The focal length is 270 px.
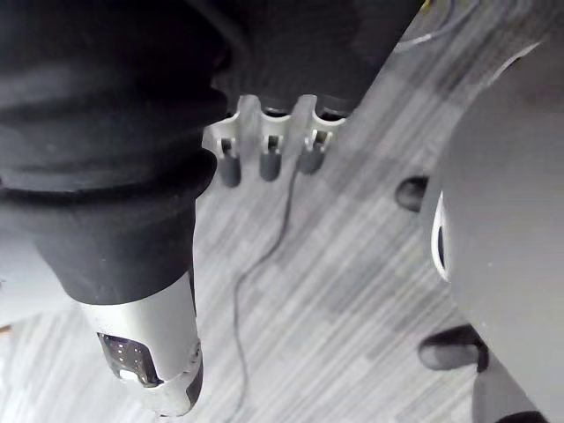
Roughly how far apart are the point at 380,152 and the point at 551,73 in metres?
0.464

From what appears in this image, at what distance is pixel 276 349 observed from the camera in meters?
0.707

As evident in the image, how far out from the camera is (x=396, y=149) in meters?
0.564

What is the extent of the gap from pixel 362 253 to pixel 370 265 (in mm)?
31

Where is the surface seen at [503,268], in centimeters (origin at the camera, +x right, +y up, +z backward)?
(11.0, -2.3, -12.8)

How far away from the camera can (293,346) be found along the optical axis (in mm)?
681

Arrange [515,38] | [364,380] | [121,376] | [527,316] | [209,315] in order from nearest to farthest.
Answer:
[121,376], [527,316], [515,38], [364,380], [209,315]

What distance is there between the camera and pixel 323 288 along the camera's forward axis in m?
0.641

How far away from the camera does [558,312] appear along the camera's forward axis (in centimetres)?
10.4

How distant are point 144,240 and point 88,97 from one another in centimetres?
3.1

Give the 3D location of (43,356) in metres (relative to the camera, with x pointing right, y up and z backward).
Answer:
(-1.248, -0.732, -1.406)

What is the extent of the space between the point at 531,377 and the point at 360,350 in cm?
53.6

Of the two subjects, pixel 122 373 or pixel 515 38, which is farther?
pixel 515 38

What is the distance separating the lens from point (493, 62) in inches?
19.02

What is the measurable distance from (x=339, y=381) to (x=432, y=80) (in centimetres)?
68.4

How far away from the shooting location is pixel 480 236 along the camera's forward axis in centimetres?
14.4

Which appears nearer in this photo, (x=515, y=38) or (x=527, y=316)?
(x=527, y=316)

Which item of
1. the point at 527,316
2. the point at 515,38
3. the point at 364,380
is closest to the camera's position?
the point at 527,316

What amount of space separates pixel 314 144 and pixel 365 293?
499 millimetres

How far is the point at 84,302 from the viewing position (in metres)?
0.066

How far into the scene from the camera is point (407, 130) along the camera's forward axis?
552 millimetres

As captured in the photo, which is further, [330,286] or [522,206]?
[330,286]

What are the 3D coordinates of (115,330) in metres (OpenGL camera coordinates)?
(-0.041, -0.028, -0.067)
